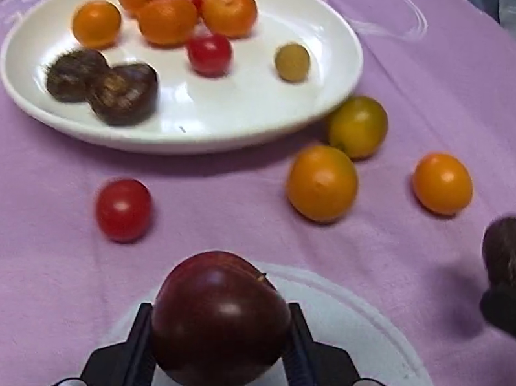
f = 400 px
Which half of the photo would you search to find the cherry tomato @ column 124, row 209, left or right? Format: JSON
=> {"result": "left"}
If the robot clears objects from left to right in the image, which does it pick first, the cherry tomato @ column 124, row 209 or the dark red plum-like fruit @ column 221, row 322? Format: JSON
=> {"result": "the cherry tomato"}
